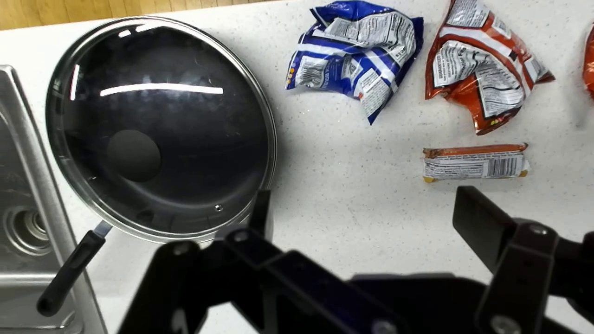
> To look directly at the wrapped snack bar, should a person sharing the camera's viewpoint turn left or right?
Right.
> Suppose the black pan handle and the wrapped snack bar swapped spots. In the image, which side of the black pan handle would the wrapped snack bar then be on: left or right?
Left.
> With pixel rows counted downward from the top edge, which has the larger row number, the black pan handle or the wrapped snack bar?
The black pan handle.
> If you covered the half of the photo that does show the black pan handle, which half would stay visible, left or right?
Right.
